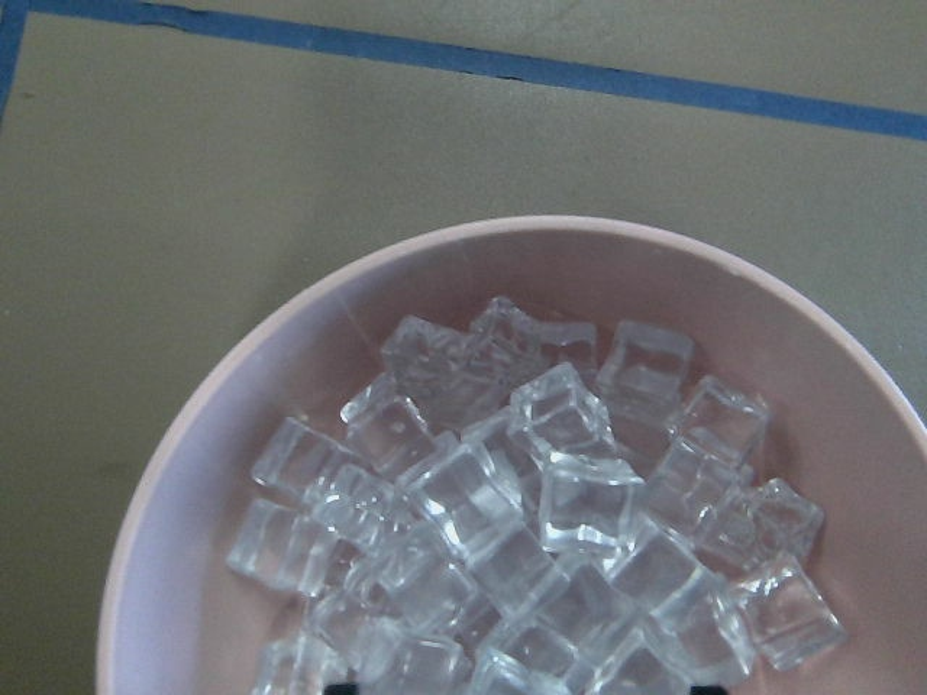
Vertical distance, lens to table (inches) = 10
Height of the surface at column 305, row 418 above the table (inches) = 2
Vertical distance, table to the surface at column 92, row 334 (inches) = 0
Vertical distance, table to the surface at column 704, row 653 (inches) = 2
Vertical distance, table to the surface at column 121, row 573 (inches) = 4
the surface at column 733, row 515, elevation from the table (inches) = 2
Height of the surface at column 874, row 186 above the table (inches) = 0
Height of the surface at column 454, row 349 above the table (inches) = 2
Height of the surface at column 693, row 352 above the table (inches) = 2
